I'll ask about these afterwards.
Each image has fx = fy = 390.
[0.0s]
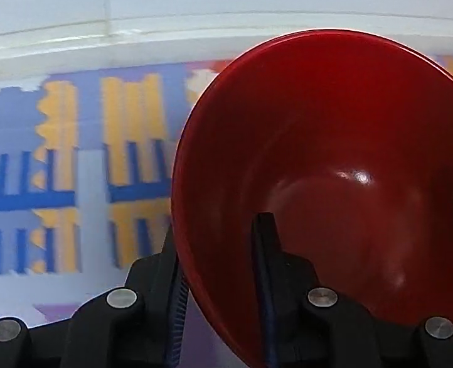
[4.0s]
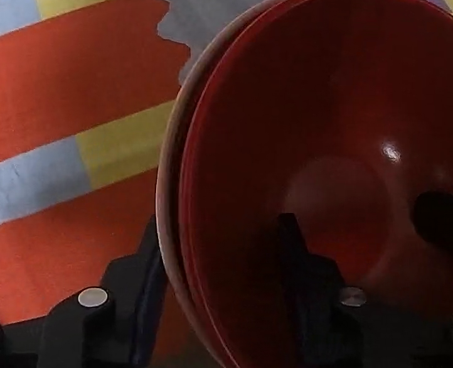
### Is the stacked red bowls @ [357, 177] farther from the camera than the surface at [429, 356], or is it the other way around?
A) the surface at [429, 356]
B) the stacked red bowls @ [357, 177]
B

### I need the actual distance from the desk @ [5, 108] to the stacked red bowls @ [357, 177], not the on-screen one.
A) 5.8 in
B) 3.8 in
A

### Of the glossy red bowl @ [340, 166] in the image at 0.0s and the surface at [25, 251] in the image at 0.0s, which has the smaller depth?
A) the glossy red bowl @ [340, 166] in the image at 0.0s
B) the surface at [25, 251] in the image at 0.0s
A

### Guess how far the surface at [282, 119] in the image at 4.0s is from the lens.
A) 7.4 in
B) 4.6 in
B

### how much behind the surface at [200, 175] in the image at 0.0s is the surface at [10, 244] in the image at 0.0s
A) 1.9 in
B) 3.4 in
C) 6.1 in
C

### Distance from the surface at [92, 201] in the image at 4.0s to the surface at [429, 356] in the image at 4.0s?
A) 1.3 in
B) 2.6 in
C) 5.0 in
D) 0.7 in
C

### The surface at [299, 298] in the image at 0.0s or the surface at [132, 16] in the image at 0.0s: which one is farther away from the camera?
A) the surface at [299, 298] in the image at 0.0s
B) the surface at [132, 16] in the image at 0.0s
B

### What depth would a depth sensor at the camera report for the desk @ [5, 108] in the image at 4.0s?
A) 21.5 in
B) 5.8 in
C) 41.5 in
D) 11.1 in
B

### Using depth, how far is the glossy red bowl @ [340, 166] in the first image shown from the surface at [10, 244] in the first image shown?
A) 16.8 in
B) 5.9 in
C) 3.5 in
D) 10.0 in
D

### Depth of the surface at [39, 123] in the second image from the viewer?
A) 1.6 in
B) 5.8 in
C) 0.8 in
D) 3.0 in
B

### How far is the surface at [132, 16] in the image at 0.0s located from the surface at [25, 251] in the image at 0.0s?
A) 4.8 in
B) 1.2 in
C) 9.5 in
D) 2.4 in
C

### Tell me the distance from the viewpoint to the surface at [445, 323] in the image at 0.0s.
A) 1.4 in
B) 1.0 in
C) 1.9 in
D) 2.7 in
D

